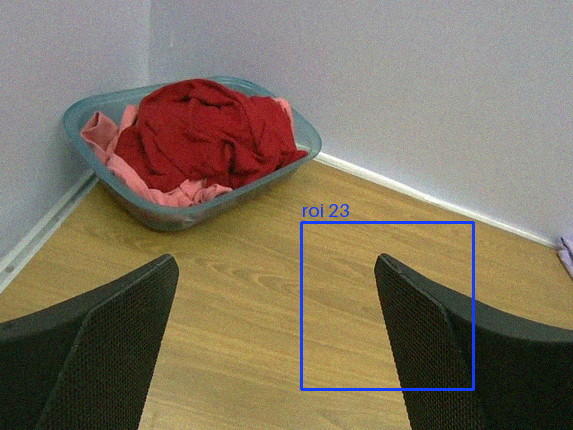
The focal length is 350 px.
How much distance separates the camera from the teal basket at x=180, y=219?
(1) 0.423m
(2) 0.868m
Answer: 1
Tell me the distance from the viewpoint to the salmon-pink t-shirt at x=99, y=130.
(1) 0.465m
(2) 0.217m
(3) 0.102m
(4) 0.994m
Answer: 1
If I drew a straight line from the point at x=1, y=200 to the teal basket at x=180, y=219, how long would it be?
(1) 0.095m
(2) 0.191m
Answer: 2
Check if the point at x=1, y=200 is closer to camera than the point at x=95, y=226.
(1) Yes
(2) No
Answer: 1
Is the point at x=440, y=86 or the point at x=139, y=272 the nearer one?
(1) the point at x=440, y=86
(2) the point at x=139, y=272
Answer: 2
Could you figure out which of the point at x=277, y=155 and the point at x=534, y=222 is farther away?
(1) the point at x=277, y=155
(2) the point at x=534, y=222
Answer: 2
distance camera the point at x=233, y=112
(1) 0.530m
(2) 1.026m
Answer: 1
